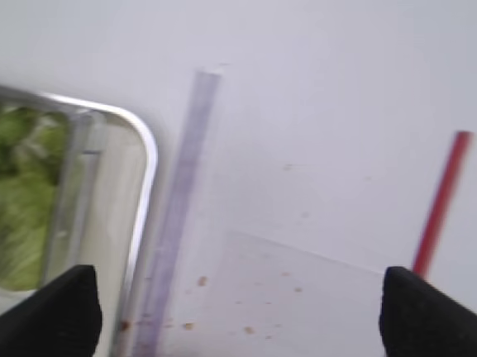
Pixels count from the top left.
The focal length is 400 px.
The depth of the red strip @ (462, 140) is 26.1 cm.
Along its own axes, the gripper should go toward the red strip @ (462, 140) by 14.3 cm right and 0.5 cm up.
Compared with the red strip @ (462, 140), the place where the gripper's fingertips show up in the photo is lower.
